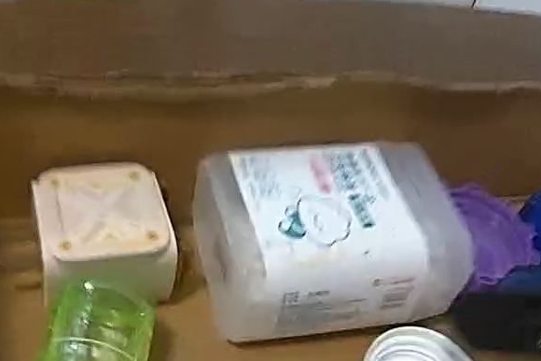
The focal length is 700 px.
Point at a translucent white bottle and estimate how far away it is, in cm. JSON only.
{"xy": [311, 240], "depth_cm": 21.8}
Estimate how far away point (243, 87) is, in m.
0.23
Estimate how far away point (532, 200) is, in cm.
30.2
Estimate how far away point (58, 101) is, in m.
0.21
